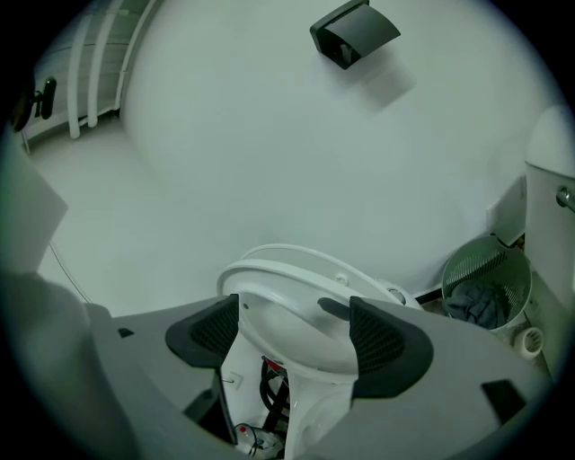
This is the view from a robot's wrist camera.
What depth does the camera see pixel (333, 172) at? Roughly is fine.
Its depth is about 38 cm.
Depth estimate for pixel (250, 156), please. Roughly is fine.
42 cm from the camera.
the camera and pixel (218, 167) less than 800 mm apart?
yes
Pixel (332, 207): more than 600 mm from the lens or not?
no
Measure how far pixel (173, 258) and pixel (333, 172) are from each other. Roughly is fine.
Around 83 cm, point to point.
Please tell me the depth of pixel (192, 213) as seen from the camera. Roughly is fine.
I'd say 57 cm.
